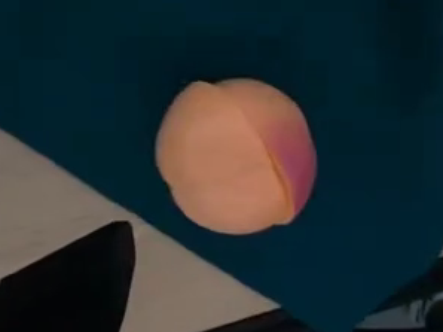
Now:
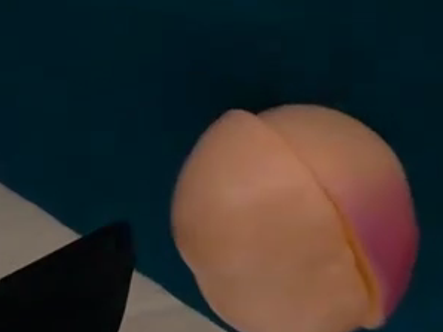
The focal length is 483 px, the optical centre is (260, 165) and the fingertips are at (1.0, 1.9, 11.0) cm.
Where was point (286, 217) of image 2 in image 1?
[228, 141]
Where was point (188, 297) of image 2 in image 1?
[161, 221]
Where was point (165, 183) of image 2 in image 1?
[150, 133]
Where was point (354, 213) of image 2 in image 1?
[272, 140]
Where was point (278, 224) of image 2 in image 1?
[224, 145]
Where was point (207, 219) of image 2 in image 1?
[183, 143]
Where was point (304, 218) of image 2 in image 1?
[240, 144]
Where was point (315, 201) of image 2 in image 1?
[248, 133]
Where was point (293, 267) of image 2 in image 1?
[233, 172]
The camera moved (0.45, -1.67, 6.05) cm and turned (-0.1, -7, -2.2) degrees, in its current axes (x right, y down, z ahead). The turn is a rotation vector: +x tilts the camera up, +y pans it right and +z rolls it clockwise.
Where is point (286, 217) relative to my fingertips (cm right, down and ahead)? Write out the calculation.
Match in image 1: (228, 141)
Lens distortion: small
With the camera's turn undone = (228, 141) rotated by (0.1, 7, 2.2) degrees = (288, 140)
Parallax in y = 140 - 217 = -77 px
Pixels from centre = 140 - 165 = -25 px
Depth = (focal length * move down - pixels from centre * move ahead) / parallax = (483 * (-1.67) - (-25) * 6.05) / (-77) = (-806.61 - (-151.25)) / (-77) = -655.36 / (-77) = 8.5 cm
Right of the camera = (x - centre x) * depth / focal length = (286 - 260) * 8.5 / 483 = 0.5 cm
Down from the camera = (y - centre y) * depth / focal length = (217 - 165) * 8.5 / 483 = 0.9 cm
Offset = (right, down, depth) - fingertips = (0.5, 0.9, 8.5) - (1.0, 1.9, 11.0) = (-0.5, -1.0, -2.5) cm
Would the fingertips close on that exact spot? maybe
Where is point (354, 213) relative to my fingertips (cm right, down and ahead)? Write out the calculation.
Match in image 1: (272, 140)
Lens distortion: small
With the camera's turn undone = (272, 140) rotated by (0.1, 7, 2.2) degrees = (332, 141)
Parallax in y = 141 - 213 = -72 px
Pixels from centre = 141 - 165 = -24 px
Depth = (focal length * move down - pixels from centre * move ahead) / parallax = (483 * (-1.67) - (-24) * 6.05) / (-72) = (-806.61 - (-145.2)) / (-72) = -661.41 / (-72) = 9.2 cm
Right of the camera = (x - centre x) * depth / focal length = (354 - 260) * 9.2 / 483 = 1.8 cm
Down from the camera = (y - centre y) * depth / focal length = (213 - 165) * 9.2 / 483 = 0.9 cm
Offset = (right, down, depth) - fingertips = (1.8, 0.9, 9.2) - (1.0, 1.9, 11.0) = (0.8, -1.0, -1.8) cm
Would the fingertips close on that exact spot? maybe
